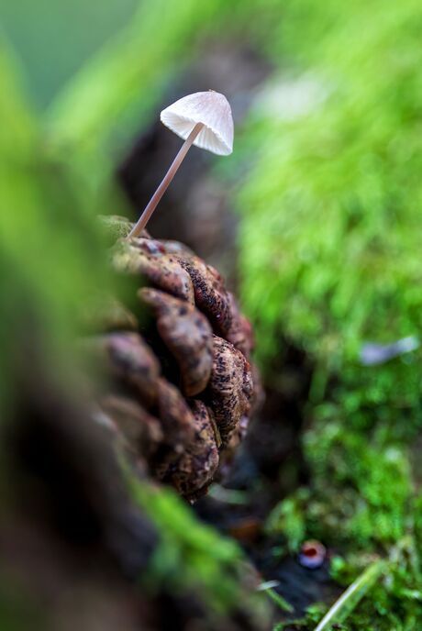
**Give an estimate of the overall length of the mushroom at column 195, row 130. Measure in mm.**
28 millimetres

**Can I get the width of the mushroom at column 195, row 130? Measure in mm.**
13 millimetres

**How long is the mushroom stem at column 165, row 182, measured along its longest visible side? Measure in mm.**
22 millimetres

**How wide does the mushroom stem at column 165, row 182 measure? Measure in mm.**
1 millimetre

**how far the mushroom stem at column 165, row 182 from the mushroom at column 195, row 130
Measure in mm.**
10 millimetres

